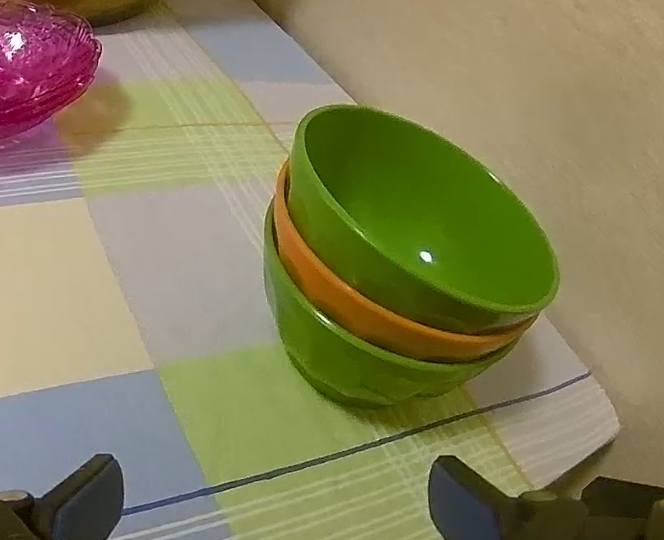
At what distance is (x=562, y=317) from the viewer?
455mm

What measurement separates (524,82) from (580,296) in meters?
0.166

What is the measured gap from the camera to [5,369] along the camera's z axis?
284 millimetres

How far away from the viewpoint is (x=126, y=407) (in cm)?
29.5

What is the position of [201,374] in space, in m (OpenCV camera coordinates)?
(-0.069, 0.055, 0.324)

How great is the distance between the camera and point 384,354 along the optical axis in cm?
27.3

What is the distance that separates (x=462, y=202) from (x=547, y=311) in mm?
151

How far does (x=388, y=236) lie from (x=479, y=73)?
0.192 m

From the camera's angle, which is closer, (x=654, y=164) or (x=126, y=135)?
(x=654, y=164)

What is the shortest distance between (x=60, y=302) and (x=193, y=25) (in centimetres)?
40.3

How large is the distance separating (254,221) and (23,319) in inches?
6.81

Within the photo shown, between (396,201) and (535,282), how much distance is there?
0.102 meters

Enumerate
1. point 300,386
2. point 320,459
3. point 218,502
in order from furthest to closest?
point 300,386 > point 320,459 > point 218,502

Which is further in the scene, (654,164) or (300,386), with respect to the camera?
(654,164)

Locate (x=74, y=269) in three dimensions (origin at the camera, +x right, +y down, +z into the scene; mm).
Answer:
(-150, -2, 346)

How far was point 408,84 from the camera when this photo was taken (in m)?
0.554

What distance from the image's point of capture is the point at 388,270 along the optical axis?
25.2 cm

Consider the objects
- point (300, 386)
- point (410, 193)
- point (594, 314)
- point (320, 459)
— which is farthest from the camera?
point (594, 314)

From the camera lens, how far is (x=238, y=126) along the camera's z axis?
505 millimetres

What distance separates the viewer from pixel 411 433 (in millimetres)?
341

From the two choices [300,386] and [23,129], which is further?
[23,129]

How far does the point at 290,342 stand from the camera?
1.047 ft

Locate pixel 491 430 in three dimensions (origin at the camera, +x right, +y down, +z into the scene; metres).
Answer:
(0.098, 0.096, 0.364)
